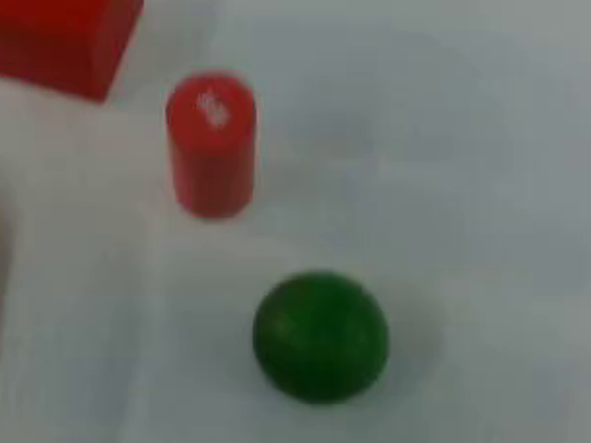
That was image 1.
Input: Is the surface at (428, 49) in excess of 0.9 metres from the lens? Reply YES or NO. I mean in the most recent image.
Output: NO
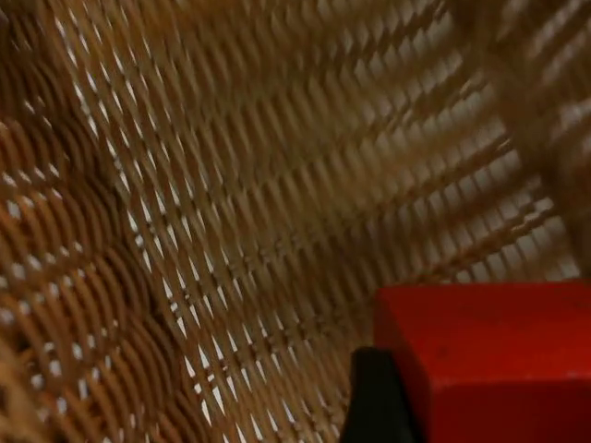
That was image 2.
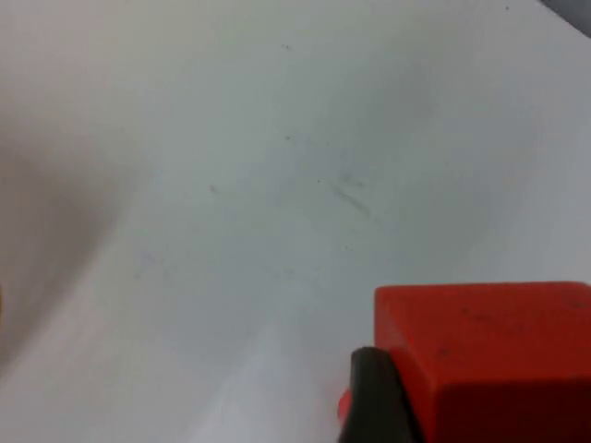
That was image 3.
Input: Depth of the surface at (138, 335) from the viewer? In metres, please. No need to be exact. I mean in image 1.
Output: 0.40 metres
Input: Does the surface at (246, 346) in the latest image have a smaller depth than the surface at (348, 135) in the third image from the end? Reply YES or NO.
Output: YES
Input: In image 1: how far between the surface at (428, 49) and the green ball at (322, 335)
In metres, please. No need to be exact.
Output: 0.14 metres
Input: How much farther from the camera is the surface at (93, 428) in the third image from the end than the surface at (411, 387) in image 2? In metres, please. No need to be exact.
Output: 0.29 metres
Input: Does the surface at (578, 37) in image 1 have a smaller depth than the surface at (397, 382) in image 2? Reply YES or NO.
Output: NO
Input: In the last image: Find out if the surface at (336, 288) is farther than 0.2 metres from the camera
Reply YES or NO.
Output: YES
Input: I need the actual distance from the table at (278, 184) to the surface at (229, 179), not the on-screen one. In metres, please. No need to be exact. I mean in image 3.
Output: 0.03 metres
